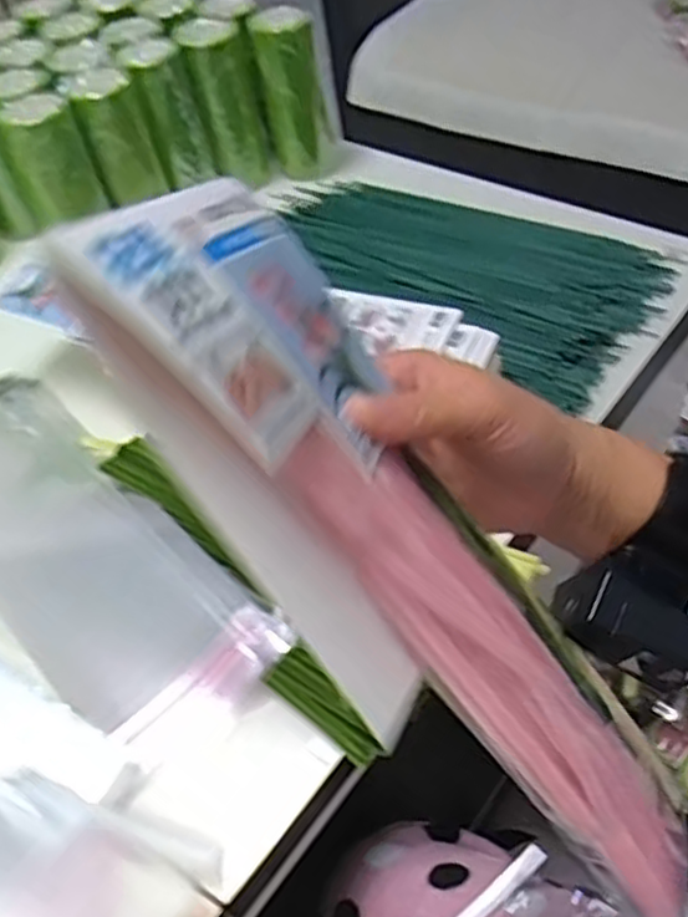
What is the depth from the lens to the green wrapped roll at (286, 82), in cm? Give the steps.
Edge pixels: (273, 7), (311, 177)
Physical size parallel to the image plane ~ 17.6 cm
Size in the image = sqrt((311 - 273)**2 + (177 - 7)**2) = 174 px
Focal length ~ 850 px
Depth = focal length * physical size / size in the image = 850 * 17.6 / 174 = 86.0 cm
